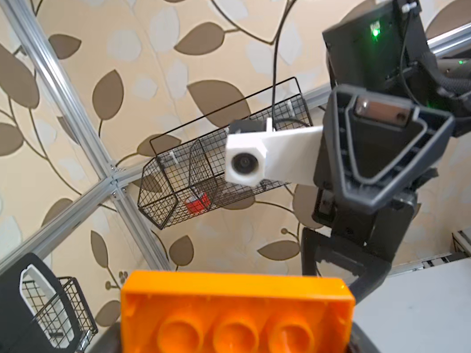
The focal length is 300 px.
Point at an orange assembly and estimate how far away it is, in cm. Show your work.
Position in the image: (219, 333)
Endpoints: (121, 332), (348, 340)
Size in pixels = sqrt((348 - 121)**2 + (340 - 332)**2) = 227 px
Actual size ~ 5.9 cm
Distance = focal length * actual size / size in pixels = 300 * 5.9 / 227 = 7.8 cm
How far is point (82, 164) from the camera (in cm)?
69.1
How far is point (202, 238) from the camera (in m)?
0.79
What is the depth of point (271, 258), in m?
0.79
